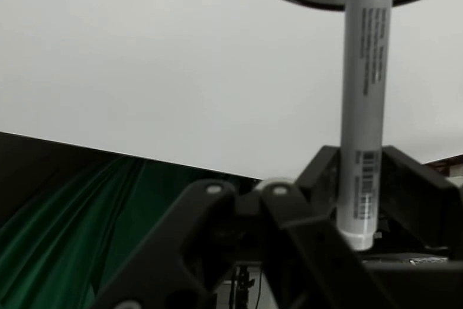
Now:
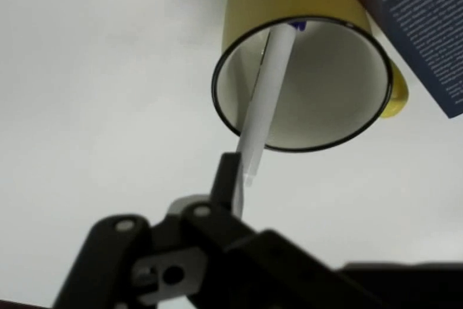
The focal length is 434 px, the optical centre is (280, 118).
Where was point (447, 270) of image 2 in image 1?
on the gripper
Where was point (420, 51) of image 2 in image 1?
out of view
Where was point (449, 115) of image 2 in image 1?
out of view
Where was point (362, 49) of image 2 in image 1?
out of view
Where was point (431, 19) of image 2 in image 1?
out of view
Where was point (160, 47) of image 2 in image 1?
out of view
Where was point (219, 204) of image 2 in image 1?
on the gripper
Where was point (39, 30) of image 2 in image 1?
out of view
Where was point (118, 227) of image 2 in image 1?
on the gripper
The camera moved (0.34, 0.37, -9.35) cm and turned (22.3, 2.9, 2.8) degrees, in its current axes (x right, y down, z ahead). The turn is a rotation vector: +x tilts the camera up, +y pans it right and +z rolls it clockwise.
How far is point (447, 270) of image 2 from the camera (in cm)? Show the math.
Match in image 1: it moves with the camera, so can't triangulate
Estimated depth ~ 9.7 cm
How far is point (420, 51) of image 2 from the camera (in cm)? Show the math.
Match in image 1: out of view, so can't triangulate
Estimated depth ~ 26.4 cm
